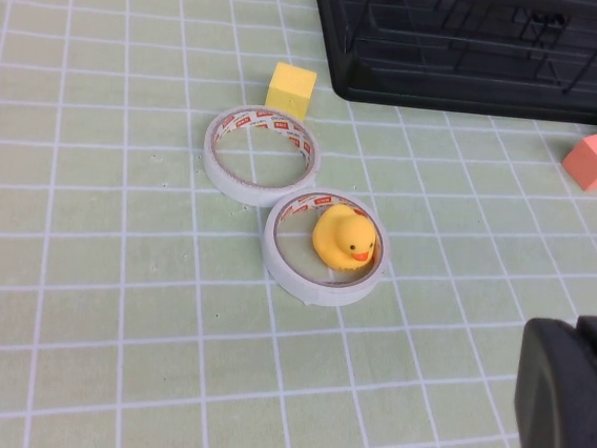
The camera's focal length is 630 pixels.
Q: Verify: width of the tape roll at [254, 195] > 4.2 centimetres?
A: yes
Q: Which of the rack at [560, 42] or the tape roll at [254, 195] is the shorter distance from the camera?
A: tape roll
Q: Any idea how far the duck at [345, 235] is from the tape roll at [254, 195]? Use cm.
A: 7.9
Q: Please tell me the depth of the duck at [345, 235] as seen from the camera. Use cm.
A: 44.7
